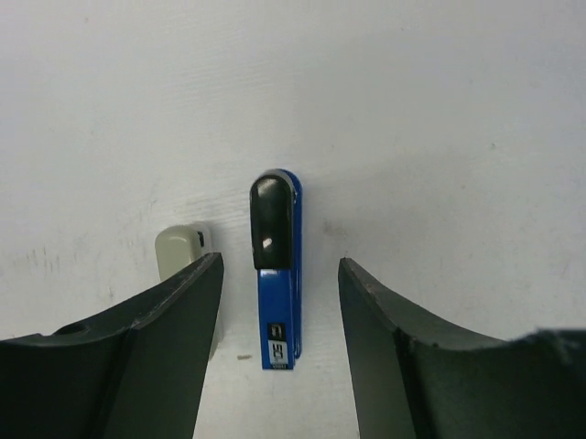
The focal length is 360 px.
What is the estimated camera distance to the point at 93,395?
0.191ft

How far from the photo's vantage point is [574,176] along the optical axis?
27.4 cm

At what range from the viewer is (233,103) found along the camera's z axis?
0.29 m

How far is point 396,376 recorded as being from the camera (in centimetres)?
6.7

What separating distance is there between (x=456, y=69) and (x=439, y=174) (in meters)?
0.08

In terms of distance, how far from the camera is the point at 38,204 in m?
0.30

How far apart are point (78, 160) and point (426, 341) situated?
317 millimetres

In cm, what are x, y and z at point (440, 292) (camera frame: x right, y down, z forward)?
(11.9, 5.5, 28.5)

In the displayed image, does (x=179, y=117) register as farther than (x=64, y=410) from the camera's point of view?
Yes

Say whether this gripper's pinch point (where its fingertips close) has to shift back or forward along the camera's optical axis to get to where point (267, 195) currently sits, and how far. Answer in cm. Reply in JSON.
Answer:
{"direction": "forward", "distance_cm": 7.8}

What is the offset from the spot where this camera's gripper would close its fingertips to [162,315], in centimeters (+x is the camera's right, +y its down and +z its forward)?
(-2.6, 0.5, -6.4)

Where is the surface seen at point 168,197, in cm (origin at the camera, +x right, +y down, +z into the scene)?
(-10.1, -2.2, 29.4)

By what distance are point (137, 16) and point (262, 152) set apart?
0.495ft

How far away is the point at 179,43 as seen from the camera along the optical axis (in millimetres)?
288

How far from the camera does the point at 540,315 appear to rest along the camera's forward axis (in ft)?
0.92

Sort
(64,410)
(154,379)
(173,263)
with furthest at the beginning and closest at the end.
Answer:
(173,263)
(154,379)
(64,410)

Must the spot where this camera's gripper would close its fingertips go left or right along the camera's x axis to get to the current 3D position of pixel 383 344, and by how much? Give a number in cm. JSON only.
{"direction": "right", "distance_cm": 2.5}

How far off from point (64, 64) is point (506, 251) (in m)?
0.39

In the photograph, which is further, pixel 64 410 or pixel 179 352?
pixel 179 352

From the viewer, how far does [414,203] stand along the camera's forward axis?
11.13 inches

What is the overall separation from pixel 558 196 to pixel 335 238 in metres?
0.17

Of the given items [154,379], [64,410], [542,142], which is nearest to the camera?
[64,410]

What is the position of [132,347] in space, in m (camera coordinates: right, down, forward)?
(-0.031, 0.024, 0.069)

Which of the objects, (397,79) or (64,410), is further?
(397,79)

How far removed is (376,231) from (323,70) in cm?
13.4

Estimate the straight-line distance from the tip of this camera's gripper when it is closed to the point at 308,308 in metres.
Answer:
0.15

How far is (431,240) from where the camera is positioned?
28.3 centimetres
